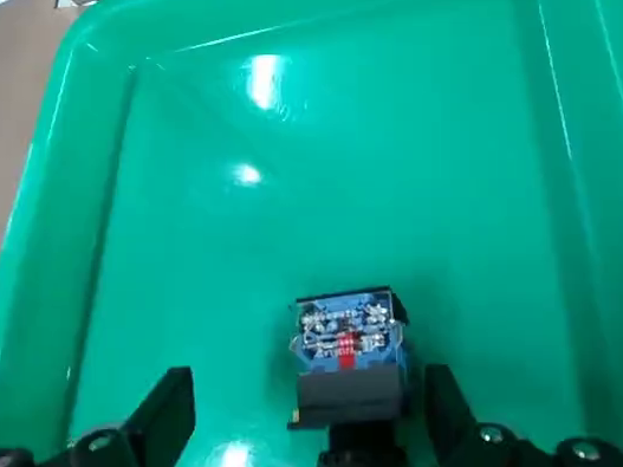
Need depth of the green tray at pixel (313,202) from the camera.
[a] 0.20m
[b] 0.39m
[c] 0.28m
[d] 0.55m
a
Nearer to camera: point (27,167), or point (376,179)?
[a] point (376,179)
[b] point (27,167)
a
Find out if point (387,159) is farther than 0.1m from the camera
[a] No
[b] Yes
b
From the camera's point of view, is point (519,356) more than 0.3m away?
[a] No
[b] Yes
a
